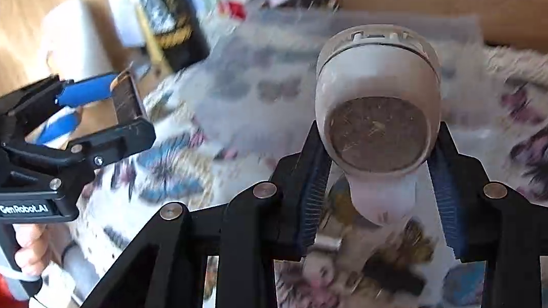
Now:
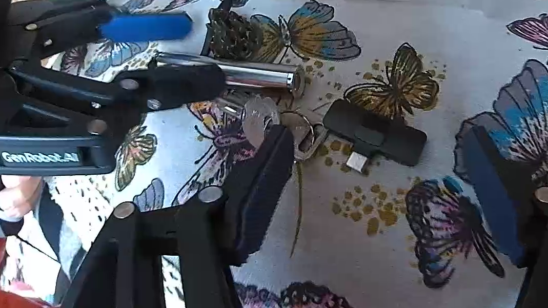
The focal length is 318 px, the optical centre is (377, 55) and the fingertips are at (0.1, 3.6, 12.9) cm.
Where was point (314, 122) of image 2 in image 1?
[354, 270]
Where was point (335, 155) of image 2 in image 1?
[369, 290]
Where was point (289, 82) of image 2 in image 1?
[338, 246]
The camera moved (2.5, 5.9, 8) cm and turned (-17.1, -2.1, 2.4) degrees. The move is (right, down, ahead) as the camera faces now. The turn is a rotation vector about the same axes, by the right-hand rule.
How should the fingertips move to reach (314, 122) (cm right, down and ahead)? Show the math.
Same point in image 1: (354, 270)
Lens distortion: large, but it has little effect on this depth
Corrected for the turn = (354, 270) rotated by (17.1, 2.1, -2.4) degrees = (374, 152)
Parallax in x = 374 - 314 = 60 px
Pixels from centre = 374 - 377 = -3 px
Depth = (focal length * move right - pixels from centre * move ahead) / parallax = (318 * 2.5 - (-3) * 8) / 60 = (795 - (-24)) / 60 = 819 / 60 = 13.7 cm
Right of the camera = (x - centre x) * depth / focal length = (314 - 377) * 13.7 / 318 = -2.7 cm
Down from the camera = (y - centre y) * depth / focal length = (122 - 55) * 13.7 / 318 = 2.9 cm
Offset = (right, down, depth) - fingertips = (-2.7, 2.9, 13.7) - (0.1, 3.6, 12.9) = (-2.8, -0.7, 0.8) cm
Between the fingers? maybe
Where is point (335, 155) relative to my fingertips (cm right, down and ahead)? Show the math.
Same point in image 1: (369, 290)
Lens distortion: large, but it has little effect on this depth
Corrected for the turn = (369, 290) rotated by (17.1, 2.1, -2.4) degrees = (388, 167)
Parallax in x = 388 - 335 = 53 px
Pixels from centre = 388 - 377 = 11 px
Depth = (focal length * move right - pixels from centre * move ahead) / parallax = (318 * 2.5 - 11 * 8) / 53 = (795 - 88) / 53 = 707 / 53 = 13.3 cm
Right of the camera: about -1.8 cm
Down from the camera: about 4.4 cm
Offset = (right, down, depth) - fingertips = (-1.8, 4.4, 13.3) - (0.1, 3.6, 12.9) = (-1.9, 0.8, 0.4) cm
Between the fingers? yes
